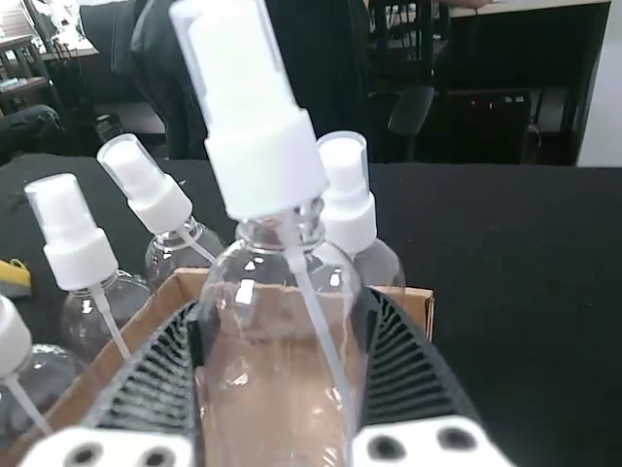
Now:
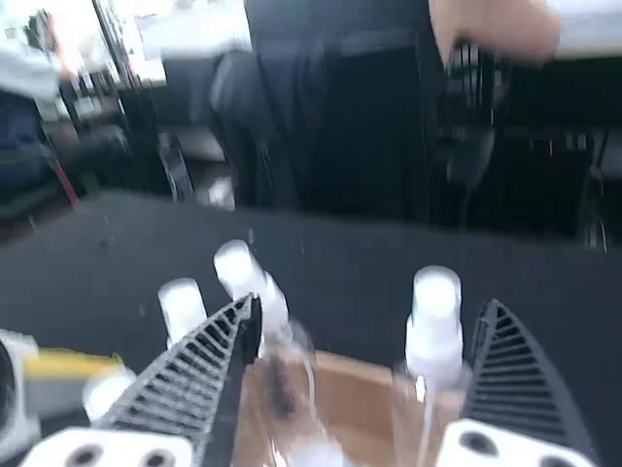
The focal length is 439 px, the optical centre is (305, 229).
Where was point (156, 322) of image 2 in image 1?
hidden
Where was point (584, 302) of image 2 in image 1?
[516, 212]
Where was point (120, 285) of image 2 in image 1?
[35, 238]
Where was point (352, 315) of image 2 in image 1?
hidden
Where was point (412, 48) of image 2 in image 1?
out of view
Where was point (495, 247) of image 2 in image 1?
[430, 172]
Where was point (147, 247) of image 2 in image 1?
hidden
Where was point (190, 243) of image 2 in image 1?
[115, 193]
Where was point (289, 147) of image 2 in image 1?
hidden
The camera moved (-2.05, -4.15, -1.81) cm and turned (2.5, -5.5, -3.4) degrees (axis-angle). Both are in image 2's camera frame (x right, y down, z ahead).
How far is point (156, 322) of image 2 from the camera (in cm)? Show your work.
Match in image 1: hidden, so can't triangulate
Depth ≈ 37.4 cm
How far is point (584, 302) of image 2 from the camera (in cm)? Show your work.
Match in image 1: (516, 212)
Lens distortion: small
With the camera's turn undone = (516, 212) rotated by (-2.5, 5.5, 3.4) degrees = (571, 245)
Parallax in y = 245 - 302 = -57 px
Pixels from centre = 245 - 229 = 16 px
Depth = (focal length × move down - pixels from centre × move ahead) / parallax = (439 × (-4.15) - 16 × (-1.81)) / (-57) = (-1821.85 - (-28.96)) / (-57) = -1792.89 / (-57) = 31.5 cm
